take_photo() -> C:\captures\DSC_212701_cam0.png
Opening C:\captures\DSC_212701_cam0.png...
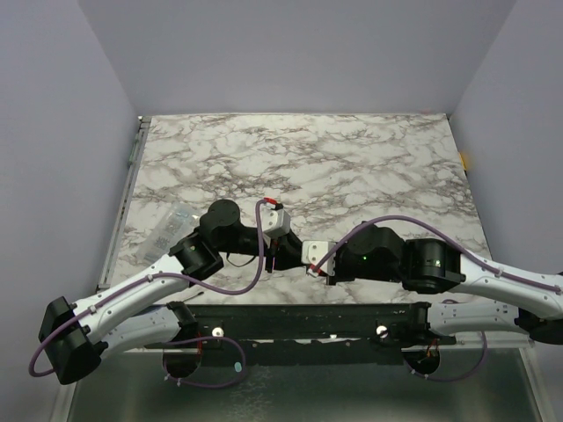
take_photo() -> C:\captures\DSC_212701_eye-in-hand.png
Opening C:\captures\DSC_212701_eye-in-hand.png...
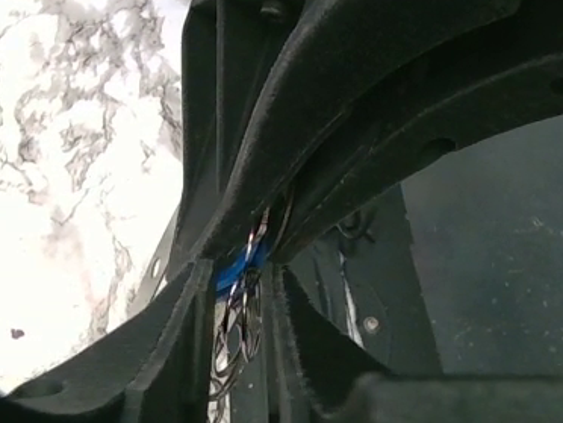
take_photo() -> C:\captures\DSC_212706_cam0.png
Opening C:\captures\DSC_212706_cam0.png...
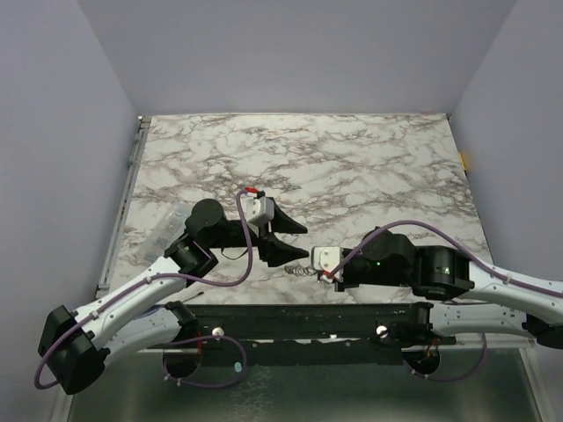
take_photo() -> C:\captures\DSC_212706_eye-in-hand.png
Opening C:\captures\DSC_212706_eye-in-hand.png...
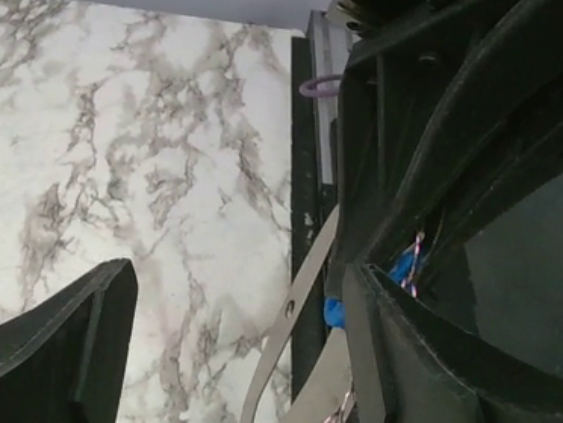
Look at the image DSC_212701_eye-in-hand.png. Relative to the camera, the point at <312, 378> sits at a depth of 3.1 inches.
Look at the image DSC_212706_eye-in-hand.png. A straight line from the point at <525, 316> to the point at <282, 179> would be 9.5 inches long.
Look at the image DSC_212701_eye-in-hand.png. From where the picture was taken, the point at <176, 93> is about 21.3 inches away.
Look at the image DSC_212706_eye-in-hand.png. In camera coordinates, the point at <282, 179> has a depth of 22.0 inches.
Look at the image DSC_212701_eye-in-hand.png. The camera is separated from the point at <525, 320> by 18.4 inches.
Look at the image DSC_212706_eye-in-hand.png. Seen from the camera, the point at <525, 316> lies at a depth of 19.6 inches.
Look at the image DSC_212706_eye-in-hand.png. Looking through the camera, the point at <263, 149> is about 22.9 inches away.
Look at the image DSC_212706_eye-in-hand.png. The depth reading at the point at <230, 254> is 19.4 inches.
